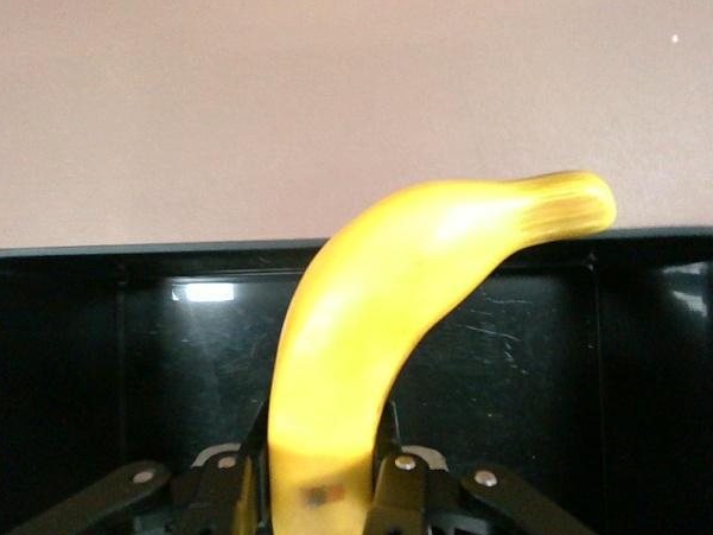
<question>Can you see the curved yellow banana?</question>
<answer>yes</answer>
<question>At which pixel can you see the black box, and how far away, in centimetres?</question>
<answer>[69, 336], 24.3 centimetres</answer>
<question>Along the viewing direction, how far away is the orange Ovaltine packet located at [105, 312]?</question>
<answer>This photo doesn't show any orange Ovaltine packet.</answer>
